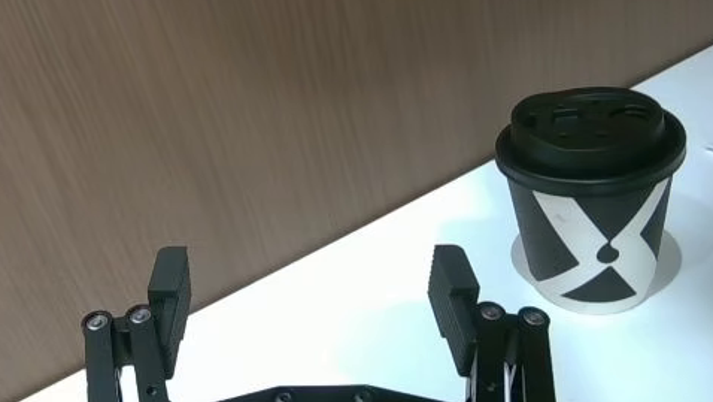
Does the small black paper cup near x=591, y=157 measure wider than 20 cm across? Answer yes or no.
No
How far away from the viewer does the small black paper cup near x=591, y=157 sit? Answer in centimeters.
About 27.7 cm
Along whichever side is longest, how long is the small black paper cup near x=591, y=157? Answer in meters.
About 0.122 m
